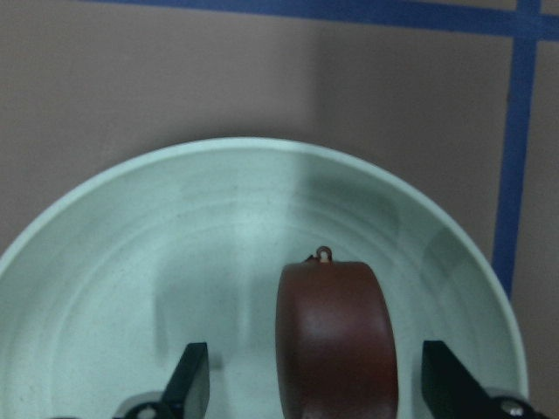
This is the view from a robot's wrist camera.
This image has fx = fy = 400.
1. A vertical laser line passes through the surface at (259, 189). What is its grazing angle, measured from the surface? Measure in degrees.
51 degrees
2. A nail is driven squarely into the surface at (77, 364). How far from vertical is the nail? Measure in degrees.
13 degrees
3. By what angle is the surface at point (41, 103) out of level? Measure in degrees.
0 degrees
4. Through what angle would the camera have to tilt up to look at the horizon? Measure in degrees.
83 degrees
